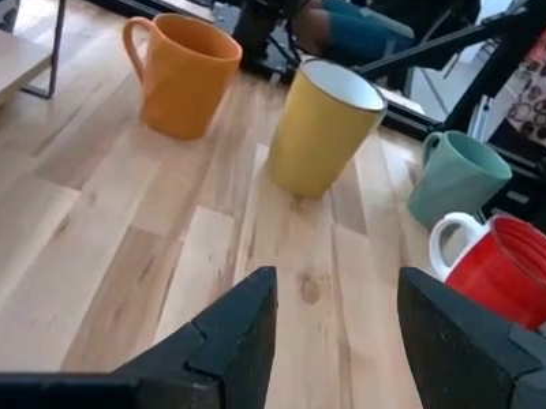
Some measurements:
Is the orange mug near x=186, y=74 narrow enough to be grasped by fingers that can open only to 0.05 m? No.
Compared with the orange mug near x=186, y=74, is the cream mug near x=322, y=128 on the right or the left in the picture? Right.
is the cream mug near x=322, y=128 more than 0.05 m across Yes.
